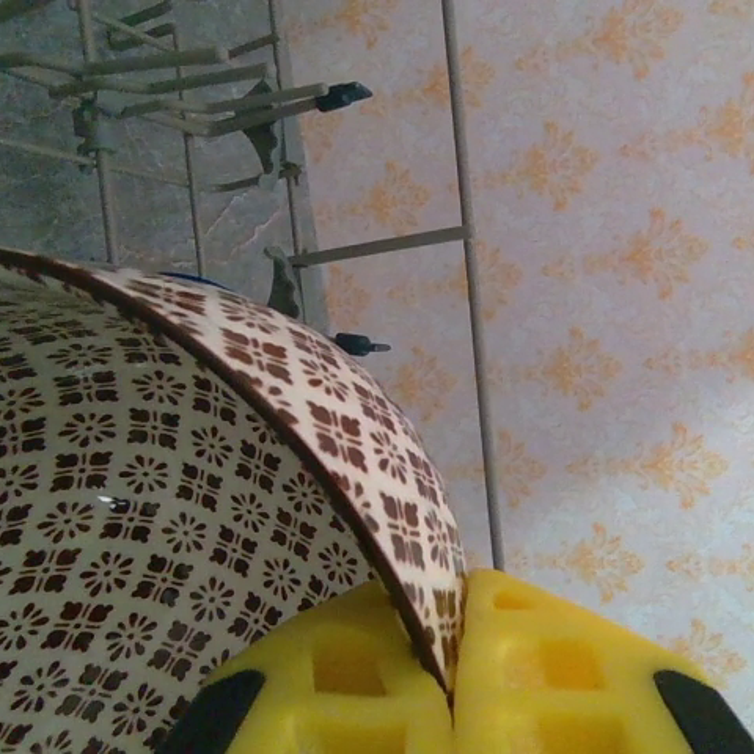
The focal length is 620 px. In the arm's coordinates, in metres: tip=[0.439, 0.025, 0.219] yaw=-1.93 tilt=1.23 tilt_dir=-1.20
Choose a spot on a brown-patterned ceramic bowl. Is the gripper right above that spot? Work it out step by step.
Brown-patterned ceramic bowl: pixel (135, 519)
Where the gripper would land: (151, 580)
Error right in the image ≈ -0.003 m
Error up in the image ≈ 0.012 m
Image right, in the arm's axes = (cos(yaw), sin(yaw)) = (cos(-1.93), sin(-1.93)) = (-0.352, -0.936)
Image up, in the arm's axes = (-sin(yaw), cos(yaw)) = (0.936, -0.352)
Move = error right · image right + error up · image up = -0.003 · (-0.352, -0.936) + 0.012 · (0.936, -0.352) = (0.012, -0.001) m
New position = tip + move = (0.439, 0.025) + (0.012, -0.001) = (0.451, 0.024) m
Length of the move = √(0.012² + (-0.001)²) = 0.012 m
Lined up (within 0.02 m)? 0.012 < 0.02, so yes
